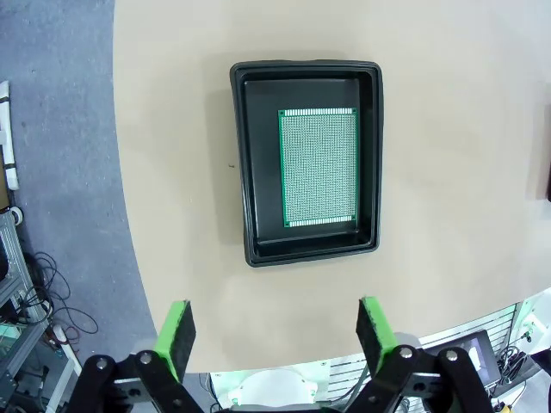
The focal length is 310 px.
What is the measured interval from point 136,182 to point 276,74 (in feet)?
0.56

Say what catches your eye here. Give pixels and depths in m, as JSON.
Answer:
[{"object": "perforated board", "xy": [318, 168], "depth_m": 0.306}]

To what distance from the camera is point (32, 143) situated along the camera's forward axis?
989 mm

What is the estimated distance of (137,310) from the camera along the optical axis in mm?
1291

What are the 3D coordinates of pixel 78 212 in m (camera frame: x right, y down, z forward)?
(-0.819, 0.009, 1.114)

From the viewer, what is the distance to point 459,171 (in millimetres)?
334

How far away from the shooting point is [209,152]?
289 mm

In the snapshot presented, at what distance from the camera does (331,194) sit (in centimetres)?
31.7

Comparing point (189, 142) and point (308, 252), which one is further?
point (308, 252)

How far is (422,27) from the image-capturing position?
274 mm

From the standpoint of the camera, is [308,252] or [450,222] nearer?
[308,252]

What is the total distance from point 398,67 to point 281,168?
0.17 m

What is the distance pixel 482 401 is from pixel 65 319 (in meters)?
1.72

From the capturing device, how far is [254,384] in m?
0.53

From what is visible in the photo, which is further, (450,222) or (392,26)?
(450,222)

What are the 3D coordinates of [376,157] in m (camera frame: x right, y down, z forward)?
(0.096, -0.050, 0.282)

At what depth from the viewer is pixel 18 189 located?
1.03 metres

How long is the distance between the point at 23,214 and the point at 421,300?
4.927 ft
